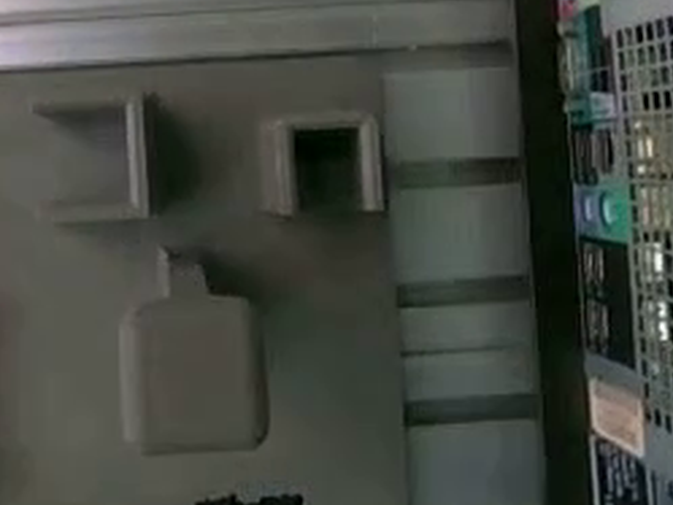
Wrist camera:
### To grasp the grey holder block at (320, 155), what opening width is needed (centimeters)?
Around 3.4 cm across.

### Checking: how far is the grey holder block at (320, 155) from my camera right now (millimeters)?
Looks like 343 mm.

